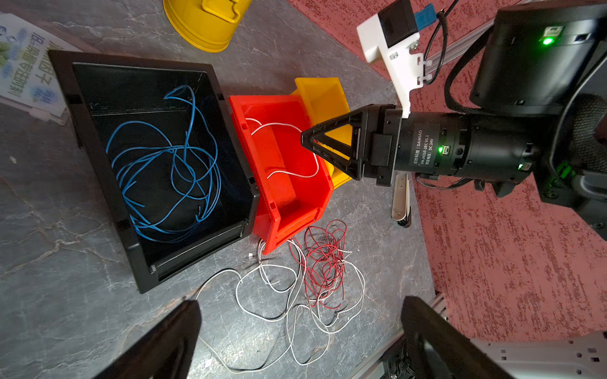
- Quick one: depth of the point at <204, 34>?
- About 287 millimetres.
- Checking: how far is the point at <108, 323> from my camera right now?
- Maybe 192 millimetres.
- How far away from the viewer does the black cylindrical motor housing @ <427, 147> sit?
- The depth is 195 millimetres.
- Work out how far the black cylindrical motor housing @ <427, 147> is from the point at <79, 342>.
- About 340 millimetres.
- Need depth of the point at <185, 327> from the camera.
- That's 84 millimetres.
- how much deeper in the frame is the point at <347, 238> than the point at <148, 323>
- About 237 millimetres.
